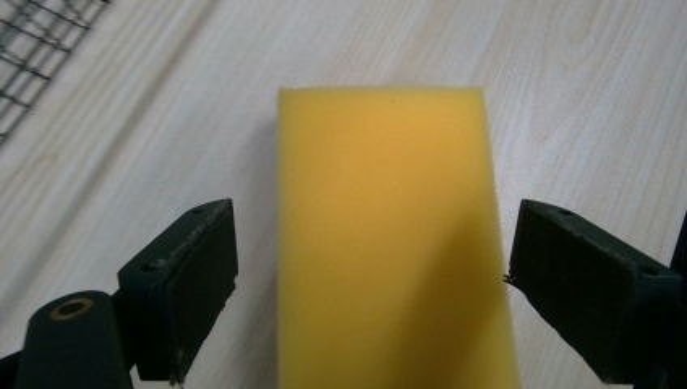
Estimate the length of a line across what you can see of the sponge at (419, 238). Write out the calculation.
Actual span ≈ 6.6 cm
Opposite edges: (279, 238), (498, 238)
Span in the image = 498 - 279 = 219 px
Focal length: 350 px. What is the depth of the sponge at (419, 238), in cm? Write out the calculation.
Depth = focal length * actual span / span in the image = 350 * 6.6 / 219 = 10.5 cm
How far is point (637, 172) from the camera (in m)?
0.15
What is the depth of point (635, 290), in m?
0.06
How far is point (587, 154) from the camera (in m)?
0.15
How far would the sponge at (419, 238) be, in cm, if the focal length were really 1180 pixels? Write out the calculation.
Depth = focal length * actual span / span in the image = 1180 * 6.6 / 219 = 35.6 cm
